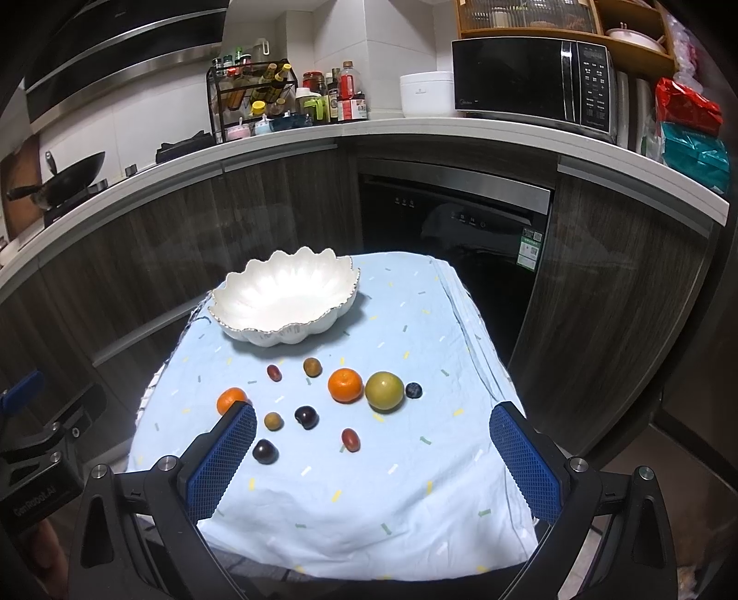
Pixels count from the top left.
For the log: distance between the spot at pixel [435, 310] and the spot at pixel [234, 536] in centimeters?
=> 46.5 centimetres
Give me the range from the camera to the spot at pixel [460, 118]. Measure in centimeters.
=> 44.1 centimetres
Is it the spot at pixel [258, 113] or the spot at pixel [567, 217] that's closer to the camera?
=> the spot at pixel [567, 217]
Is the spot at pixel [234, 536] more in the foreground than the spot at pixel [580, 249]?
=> yes
